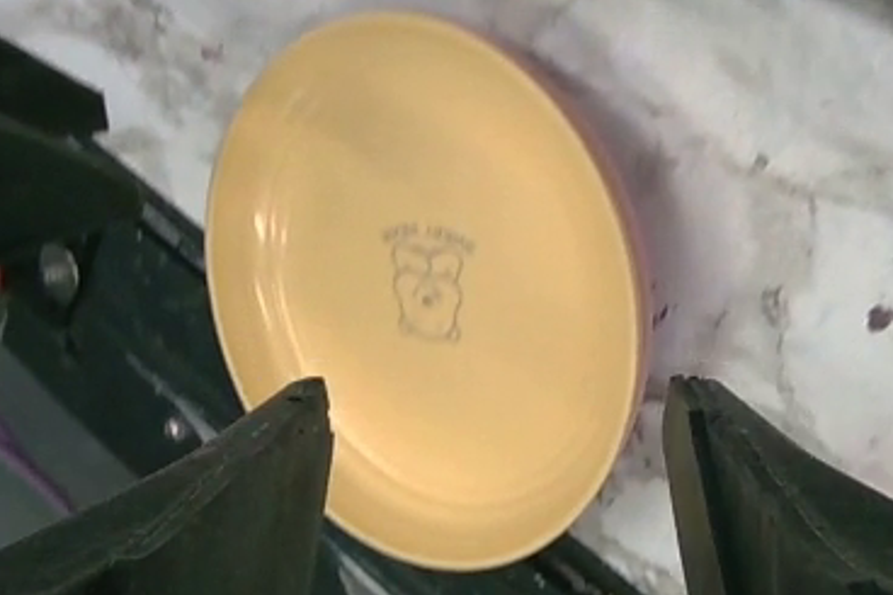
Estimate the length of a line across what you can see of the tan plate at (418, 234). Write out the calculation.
Real span ~ 19.6 cm
Opposite edges: (264, 72), (589, 499)
Apparent span = sqrt((589 - 264)**2 + (499 - 72)**2) = 537 px
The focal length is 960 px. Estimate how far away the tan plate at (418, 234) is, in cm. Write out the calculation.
Depth = focal length * real span / apparent span = 960 * 19.6 / 537 = 35.0 cm
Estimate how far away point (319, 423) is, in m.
0.135
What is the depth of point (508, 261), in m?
0.337
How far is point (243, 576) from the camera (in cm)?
10.2
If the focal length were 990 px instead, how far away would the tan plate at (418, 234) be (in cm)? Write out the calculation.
Depth = focal length * real span / apparent span = 990 * 19.6 / 537 = 36.1 cm
